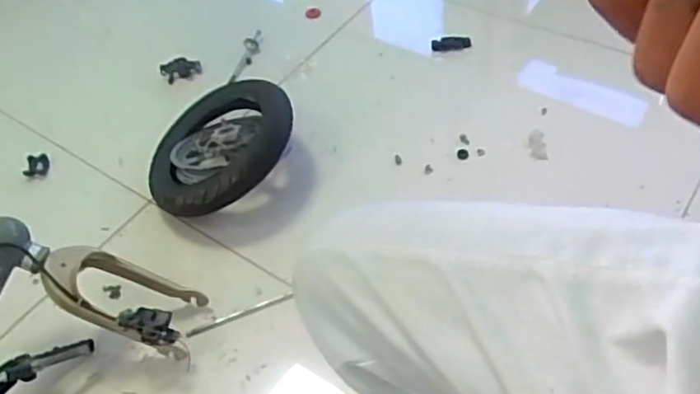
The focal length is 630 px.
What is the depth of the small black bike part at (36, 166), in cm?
122.4
